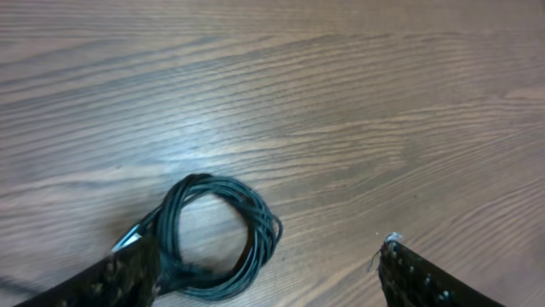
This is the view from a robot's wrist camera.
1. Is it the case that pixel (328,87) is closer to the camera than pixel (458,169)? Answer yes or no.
yes
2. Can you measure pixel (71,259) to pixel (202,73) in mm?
Somewhere around 201 millimeters.
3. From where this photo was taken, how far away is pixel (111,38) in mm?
Somewhere near 257 millimeters.
